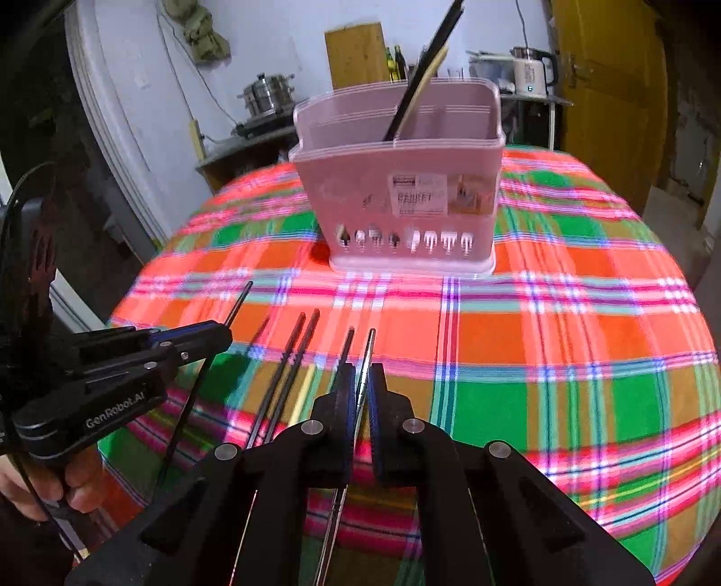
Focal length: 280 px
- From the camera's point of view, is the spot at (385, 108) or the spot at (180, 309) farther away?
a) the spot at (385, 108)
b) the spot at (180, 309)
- b)
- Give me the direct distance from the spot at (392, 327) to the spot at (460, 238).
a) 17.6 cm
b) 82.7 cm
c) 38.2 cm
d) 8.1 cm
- d)
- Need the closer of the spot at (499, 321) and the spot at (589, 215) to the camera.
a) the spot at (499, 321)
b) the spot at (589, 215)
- a)
